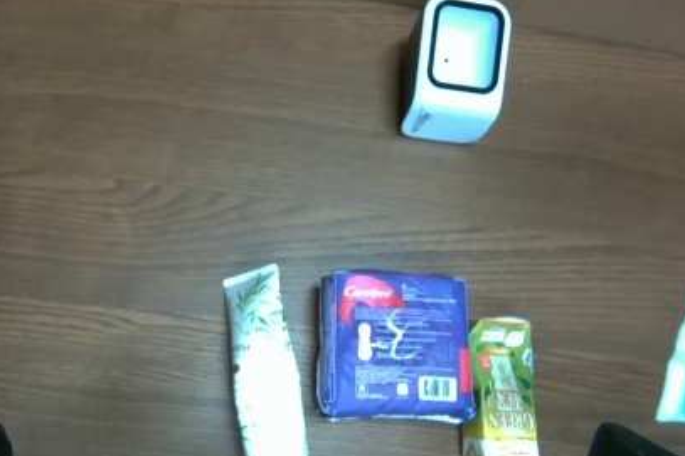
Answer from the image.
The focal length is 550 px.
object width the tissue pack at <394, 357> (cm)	12.6
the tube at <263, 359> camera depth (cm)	44.8
